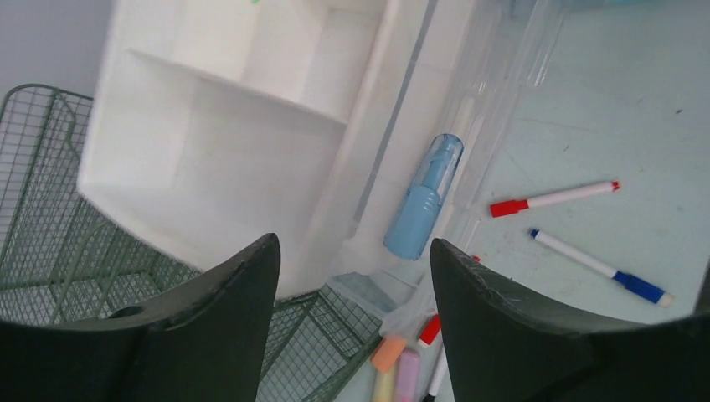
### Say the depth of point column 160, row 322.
6.5 centimetres

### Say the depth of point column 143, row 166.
24.8 centimetres

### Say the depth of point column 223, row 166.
24.7 centimetres

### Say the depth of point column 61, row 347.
4.4 centimetres

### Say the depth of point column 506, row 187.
34.9 centimetres

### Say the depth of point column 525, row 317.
6.8 centimetres

